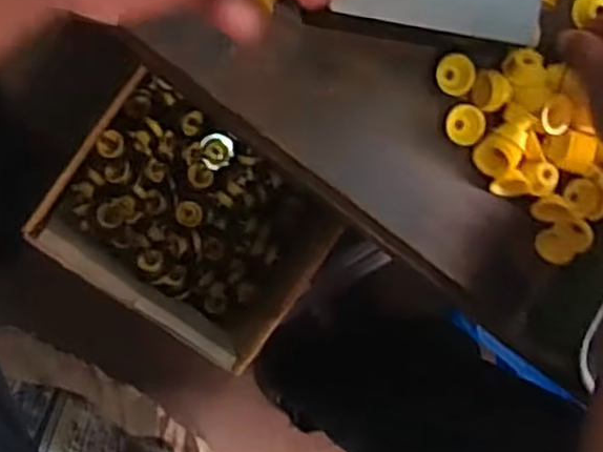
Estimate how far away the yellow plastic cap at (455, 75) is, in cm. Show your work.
Endpoints: (455, 52), (455, 97)
Real size ≈ 2.8 cm
Size in pixels = 97 - 52 = 45 px
Focal length ≈ 760 px
Depth = focal length * real size / size in pixels = 760 * 2.8 / 45 = 47.3 cm
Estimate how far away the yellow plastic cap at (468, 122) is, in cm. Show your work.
Endpoints: (465, 103), (465, 147)
Real size ≈ 2.7 cm
Size in pixels = 147 - 103 = 44 px
Depth = focal length * real size / size in pixels = 760 * 2.7 / 44 = 46.6 cm
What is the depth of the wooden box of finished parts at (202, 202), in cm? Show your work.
Endpoints: (79, 147), (298, 299)
Real size ≈ 24.9 cm
Size in pixels = sqrt((298 - 79)^2 + (299 - 147)^2) = 267 px
Depth = focal length * real size / size in pixels = 760 * 24.9 / 267 = 70.9 cm
